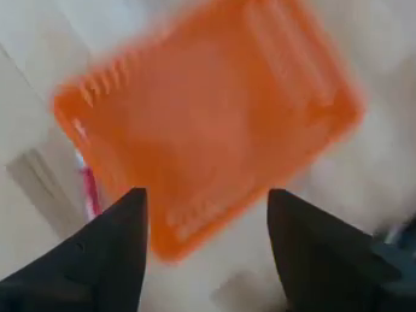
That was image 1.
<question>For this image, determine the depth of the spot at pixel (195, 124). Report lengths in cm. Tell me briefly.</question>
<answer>It's 27.6 centimeters away.</answer>
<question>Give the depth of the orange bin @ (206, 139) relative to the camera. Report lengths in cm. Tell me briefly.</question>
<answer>Maybe 27.9 centimeters.</answer>
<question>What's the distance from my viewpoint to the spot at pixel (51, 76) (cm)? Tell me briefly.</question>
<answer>It's about 24.9 centimeters away.</answer>
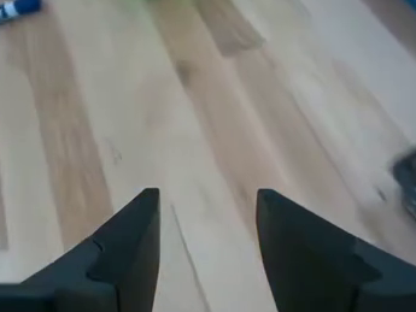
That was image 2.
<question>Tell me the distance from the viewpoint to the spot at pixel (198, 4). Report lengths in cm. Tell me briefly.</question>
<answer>37.4 centimeters, roughly.</answer>
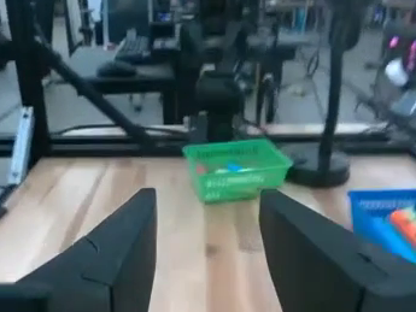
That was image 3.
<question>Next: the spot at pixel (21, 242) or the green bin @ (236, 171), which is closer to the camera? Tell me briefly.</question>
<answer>Looks like the spot at pixel (21, 242).</answer>
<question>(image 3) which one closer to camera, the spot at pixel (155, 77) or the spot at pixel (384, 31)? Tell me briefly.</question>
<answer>The spot at pixel (155, 77) is closer.</answer>
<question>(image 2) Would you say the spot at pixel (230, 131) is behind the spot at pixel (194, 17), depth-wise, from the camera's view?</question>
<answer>no</answer>
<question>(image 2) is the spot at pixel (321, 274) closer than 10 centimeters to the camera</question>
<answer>yes</answer>
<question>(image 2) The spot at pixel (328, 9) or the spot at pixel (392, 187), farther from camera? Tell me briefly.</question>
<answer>The farther one is the spot at pixel (328, 9).</answer>
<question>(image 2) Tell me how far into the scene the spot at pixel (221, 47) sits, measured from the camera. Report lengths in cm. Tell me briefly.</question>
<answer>Approximately 34.9 centimeters.</answer>
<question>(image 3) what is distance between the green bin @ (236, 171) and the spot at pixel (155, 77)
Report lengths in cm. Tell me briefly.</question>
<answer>~61.5 centimeters</answer>
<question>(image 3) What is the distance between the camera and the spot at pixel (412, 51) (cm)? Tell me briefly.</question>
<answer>It's roughly 355.0 centimeters from the lens.</answer>
